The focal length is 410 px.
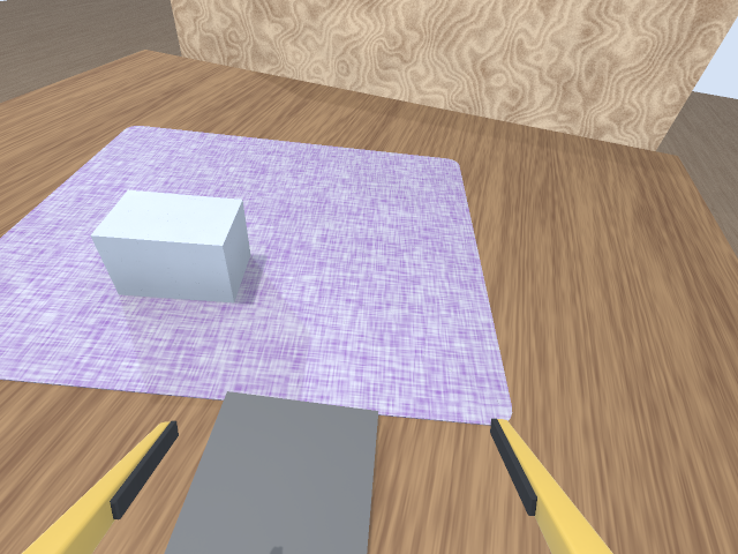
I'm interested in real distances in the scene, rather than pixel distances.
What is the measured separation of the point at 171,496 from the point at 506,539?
15.9 centimetres

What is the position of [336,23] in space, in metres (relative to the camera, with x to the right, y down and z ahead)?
(-0.051, -0.390, 0.632)

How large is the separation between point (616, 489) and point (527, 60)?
576 millimetres

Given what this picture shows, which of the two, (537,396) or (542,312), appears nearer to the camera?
(537,396)

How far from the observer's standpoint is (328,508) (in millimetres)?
191

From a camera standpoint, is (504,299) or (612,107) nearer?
(504,299)

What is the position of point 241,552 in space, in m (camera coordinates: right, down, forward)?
(-0.055, 0.118, 0.175)

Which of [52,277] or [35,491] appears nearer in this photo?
[35,491]

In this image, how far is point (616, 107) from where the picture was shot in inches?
23.55

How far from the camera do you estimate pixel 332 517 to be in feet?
0.617

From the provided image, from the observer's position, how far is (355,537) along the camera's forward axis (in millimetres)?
183

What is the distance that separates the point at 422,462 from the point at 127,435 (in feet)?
0.504

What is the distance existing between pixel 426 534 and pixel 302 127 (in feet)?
1.432

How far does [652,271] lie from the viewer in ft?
1.143

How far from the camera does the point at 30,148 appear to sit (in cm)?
40.4

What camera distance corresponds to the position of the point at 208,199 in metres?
0.280

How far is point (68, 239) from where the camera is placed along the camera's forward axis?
0.313 m
